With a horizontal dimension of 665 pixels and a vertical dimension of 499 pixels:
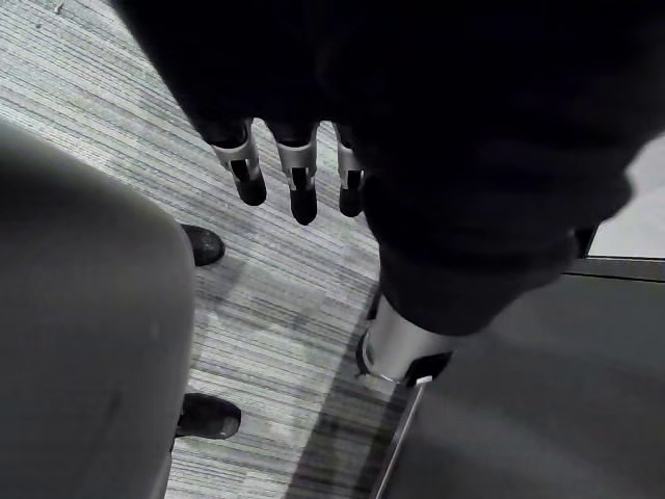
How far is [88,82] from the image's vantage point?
1.493ft

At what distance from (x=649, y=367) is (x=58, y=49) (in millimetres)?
748

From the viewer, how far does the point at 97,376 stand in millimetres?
124

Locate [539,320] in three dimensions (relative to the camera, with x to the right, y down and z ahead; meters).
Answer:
(0.182, 0.055, 0.286)

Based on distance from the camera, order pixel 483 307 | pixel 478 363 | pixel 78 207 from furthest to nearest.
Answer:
1. pixel 478 363
2. pixel 78 207
3. pixel 483 307

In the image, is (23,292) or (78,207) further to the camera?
(78,207)

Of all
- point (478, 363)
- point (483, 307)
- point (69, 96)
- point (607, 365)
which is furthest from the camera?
point (69, 96)

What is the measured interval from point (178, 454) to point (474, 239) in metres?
0.661

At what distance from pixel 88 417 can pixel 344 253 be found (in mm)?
496

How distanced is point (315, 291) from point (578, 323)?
1.353 ft

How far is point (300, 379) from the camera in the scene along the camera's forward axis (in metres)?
0.595

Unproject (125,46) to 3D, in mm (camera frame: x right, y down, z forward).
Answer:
(-321, -320, 465)

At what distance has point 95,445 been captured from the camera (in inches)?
4.83

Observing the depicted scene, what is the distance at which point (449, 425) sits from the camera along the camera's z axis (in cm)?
33.0

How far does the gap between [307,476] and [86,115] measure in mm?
724

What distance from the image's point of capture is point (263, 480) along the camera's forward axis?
1.936 feet

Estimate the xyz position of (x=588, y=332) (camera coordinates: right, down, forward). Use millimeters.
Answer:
(194, 56, 245)

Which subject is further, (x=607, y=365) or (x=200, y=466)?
(x=200, y=466)

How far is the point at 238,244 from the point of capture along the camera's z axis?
1.774ft

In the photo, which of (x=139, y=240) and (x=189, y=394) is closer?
(x=139, y=240)

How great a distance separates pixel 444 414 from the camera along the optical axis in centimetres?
34.3

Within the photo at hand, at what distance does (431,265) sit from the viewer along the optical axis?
71 mm

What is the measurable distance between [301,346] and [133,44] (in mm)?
557
